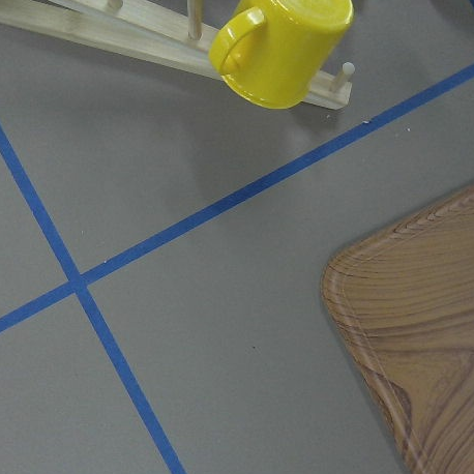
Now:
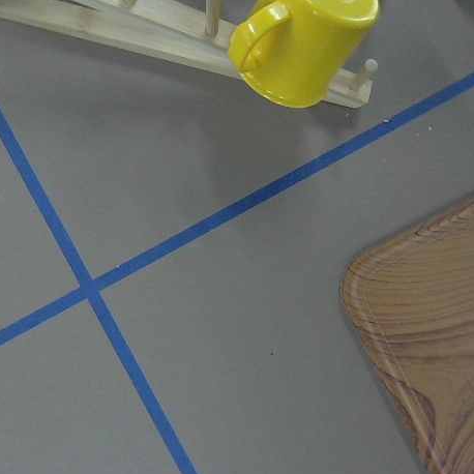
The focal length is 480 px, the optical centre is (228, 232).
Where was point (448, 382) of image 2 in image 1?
[425, 375]
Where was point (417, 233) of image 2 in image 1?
[395, 231]
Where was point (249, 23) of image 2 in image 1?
[228, 27]
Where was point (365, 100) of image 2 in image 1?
[345, 102]
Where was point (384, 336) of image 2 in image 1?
[362, 330]
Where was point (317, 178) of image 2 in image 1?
[299, 177]
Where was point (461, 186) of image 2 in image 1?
[438, 186]
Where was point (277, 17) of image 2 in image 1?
[255, 21]
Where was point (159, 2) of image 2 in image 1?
[144, 7]
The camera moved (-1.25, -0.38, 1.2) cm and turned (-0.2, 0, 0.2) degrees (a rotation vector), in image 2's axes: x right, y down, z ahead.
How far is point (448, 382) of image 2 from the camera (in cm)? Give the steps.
In image 1: (425, 375)
Lens distortion: small
Without the rotation = (425, 375) rotated by (0.2, 0, -0.2) degrees = (425, 372)
Parallax in x = 425 - 448 = -23 px
Pixels from centre = 425 - 228 = 197 px
Depth = (focal length * move right - pixels from centre * move ahead) / parallax = (480 * (-1.25) - 197 * 1.2) / (-23) = (-600 - 236.4) / (-23) = -836.4 / (-23) = 36.4 cm
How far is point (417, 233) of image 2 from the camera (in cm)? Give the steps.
In image 1: (395, 231)
Lens distortion: small
Without the rotation = (395, 231) rotated by (0.2, 0, -0.2) degrees = (395, 229)
Parallax in x = 395 - 417 = -22 px
Pixels from centre = 395 - 228 = 167 px
Depth = (focal length * move right - pixels from centre * move ahead) / parallax = (480 * (-1.25) - 167 * 1.2) / (-22) = (-600 - 200.4) / (-22) = -800.4 / (-22) = 36.4 cm
